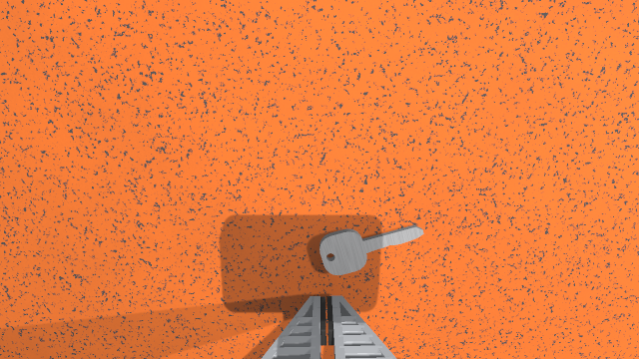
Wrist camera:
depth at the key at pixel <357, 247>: 0.141 metres
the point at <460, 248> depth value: 0.146 metres
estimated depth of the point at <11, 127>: 0.129 metres
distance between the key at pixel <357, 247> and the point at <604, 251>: 0.119 metres
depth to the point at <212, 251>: 0.144 metres
